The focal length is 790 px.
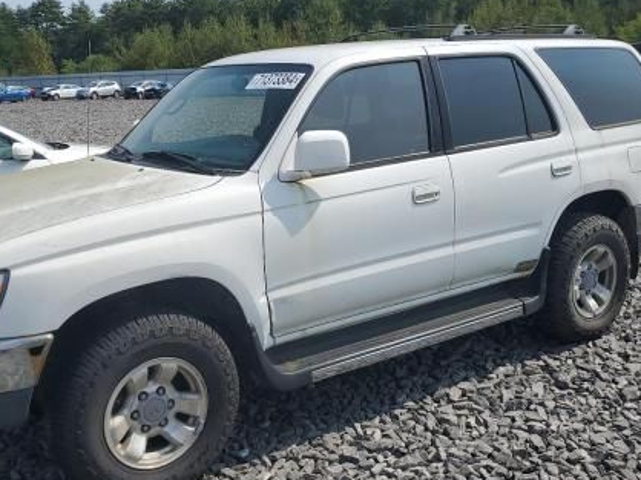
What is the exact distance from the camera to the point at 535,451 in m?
3.80

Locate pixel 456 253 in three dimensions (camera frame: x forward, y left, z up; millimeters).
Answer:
(4269, -728, -75)

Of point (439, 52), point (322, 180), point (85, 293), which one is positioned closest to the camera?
point (85, 293)

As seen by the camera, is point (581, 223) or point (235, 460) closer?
point (235, 460)

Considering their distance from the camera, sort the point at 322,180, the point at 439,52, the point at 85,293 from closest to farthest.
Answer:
the point at 85,293
the point at 322,180
the point at 439,52

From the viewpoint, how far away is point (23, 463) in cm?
365

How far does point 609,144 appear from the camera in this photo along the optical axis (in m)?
5.00

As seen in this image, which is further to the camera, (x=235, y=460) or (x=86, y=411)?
(x=235, y=460)

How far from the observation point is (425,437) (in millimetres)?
3940

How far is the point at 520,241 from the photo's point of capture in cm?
458

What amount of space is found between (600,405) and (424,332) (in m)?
1.06

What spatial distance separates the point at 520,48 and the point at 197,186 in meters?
2.40

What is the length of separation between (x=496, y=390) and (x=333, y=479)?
4.29ft

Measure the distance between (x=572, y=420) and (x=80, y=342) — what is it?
8.28 feet

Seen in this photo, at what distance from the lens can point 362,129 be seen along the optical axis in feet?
13.1

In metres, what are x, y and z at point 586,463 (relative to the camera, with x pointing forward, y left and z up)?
(3.69, -1.23, -1.04)

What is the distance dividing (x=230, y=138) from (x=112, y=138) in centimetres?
1636

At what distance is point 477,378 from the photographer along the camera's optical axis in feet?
15.2

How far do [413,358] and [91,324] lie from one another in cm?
231

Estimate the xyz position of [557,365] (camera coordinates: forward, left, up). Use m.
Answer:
(4.79, -1.42, -0.76)

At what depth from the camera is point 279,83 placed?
3.97m

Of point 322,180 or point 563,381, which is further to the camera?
point 563,381

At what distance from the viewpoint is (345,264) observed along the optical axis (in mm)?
3822
